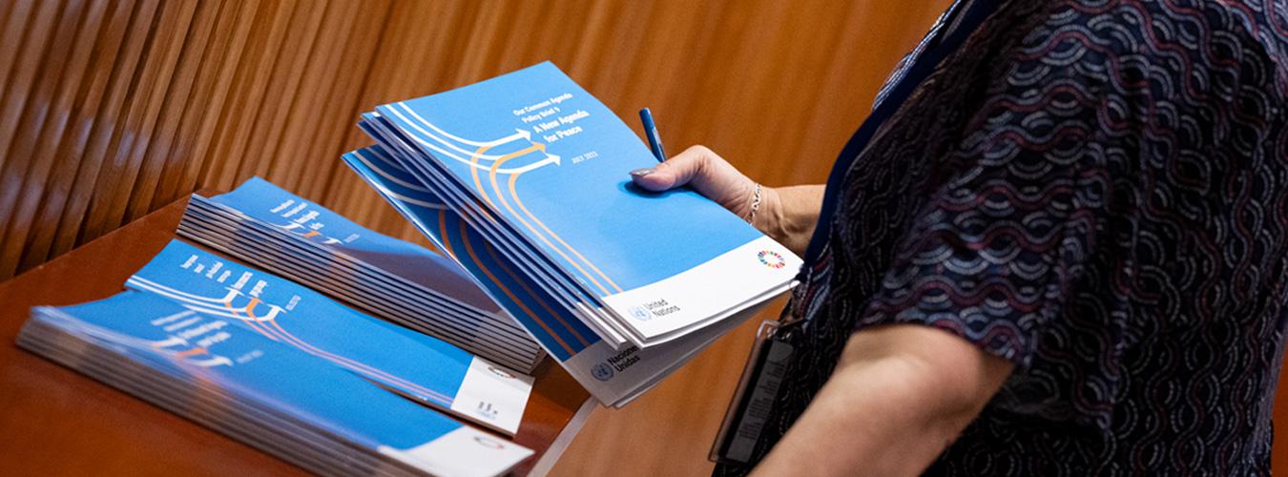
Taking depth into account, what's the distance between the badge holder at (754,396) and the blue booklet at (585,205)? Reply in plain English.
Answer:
Around 0.8 ft, point to point.
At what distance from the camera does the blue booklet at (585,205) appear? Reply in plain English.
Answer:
It's roughly 5.0 ft from the lens.
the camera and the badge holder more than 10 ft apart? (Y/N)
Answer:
N
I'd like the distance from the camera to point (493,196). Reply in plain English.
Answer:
Estimated at 4.8 ft.
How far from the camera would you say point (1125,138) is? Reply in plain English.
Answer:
Depth: 3.8 ft.
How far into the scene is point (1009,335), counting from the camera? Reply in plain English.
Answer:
3.7 ft or so.
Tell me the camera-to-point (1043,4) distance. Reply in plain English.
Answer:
Point (1043,4) sits about 3.9 ft away.
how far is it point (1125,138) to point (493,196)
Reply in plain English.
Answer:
That's roughly 1.7 ft.
